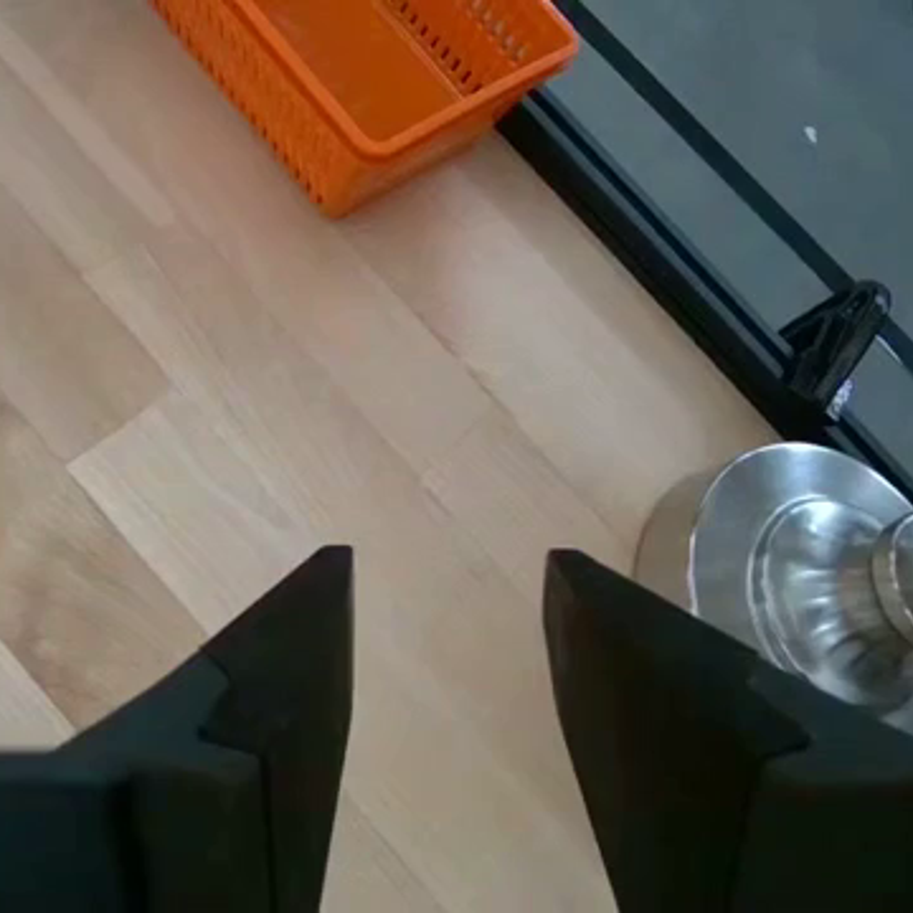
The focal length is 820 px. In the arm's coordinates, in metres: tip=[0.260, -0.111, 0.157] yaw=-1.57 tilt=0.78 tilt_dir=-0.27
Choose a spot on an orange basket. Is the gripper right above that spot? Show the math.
Orange basket: at (366, 79)
Going straight down, the gripper lands at: (264, 708)
Gap right in the picture ≈ 0.030 m
Gap up in the picture ≈ 0.270 m
Picture right, in the arm's axes = (cos(yaw), sin(yaw)) = (cos(-1.57), sin(-1.57)) = (0.001, -1.000)
Picture up, in the arm's axes = (-sin(yaw), cos(yaw)) = (1.000, 0.001)
Move = gap right * picture right + gap up * picture up = 0.030 * (0.001, -1.000) + 0.270 * (1.000, 0.001) = (0.270, -0.030) m
New position = tip + move = (0.260, -0.111) + (0.270, -0.030) = (0.530, -0.141) m
Distance to move = sqrt(0.270^2 + (-0.030)^2) = 0.272 m
Lined up (within 0.02 m)? 0.272 >= 0.02, so no
